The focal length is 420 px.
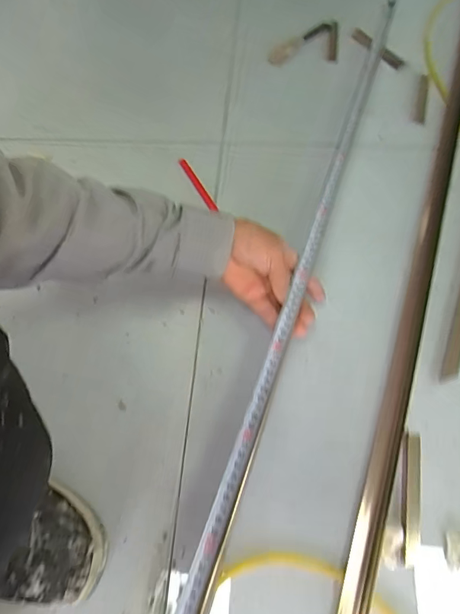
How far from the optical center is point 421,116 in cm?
69.0

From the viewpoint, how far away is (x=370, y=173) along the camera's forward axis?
2.220ft

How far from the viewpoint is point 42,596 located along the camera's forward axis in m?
0.395

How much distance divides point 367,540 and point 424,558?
5.5cm

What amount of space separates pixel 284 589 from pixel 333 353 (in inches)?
10.36

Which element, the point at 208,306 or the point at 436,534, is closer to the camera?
the point at 436,534

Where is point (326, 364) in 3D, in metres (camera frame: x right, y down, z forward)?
(0.122, 0.073, 0.529)

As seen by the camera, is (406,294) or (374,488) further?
(406,294)

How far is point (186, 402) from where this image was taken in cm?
51.2

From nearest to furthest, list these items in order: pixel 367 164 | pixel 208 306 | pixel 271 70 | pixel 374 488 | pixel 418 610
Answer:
pixel 418 610
pixel 374 488
pixel 208 306
pixel 367 164
pixel 271 70

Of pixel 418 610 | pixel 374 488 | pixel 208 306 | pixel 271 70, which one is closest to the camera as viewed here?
pixel 418 610

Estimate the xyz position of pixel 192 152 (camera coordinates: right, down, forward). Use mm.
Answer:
(-62, -256, 698)

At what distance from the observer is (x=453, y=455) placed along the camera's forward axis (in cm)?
47.0

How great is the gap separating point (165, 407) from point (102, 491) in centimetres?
11.3

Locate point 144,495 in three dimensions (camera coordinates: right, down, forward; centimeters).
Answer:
(-9.3, 20.5, 45.8)

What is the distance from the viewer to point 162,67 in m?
0.880

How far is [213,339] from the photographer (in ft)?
1.790

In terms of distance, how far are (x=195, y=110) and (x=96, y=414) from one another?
69.8 cm

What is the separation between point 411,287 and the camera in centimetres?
57.8

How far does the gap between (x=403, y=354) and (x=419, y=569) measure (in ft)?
0.757

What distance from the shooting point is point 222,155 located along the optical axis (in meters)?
0.686

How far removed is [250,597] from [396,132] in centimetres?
68.3

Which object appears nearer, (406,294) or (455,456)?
(455,456)
